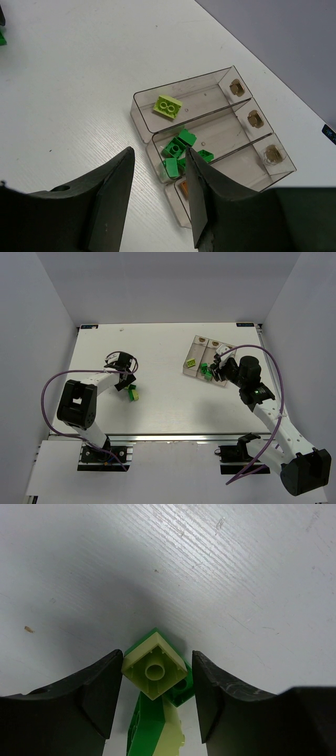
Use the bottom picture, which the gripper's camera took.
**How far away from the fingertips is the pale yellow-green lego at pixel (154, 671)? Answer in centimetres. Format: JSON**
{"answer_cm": 1.4}

